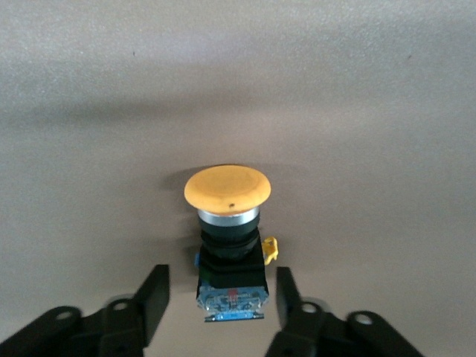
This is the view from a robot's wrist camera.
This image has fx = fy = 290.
<question>Can I get the width of the round button? Reply in plain English.</question>
<answer>The real-world width of the round button is close to 37 millimetres.</answer>
<question>Find the distance between the round button and the camera. Reply in plain English.</question>
<answer>From where the picture was taken, the round button is about 122 millimetres away.</answer>
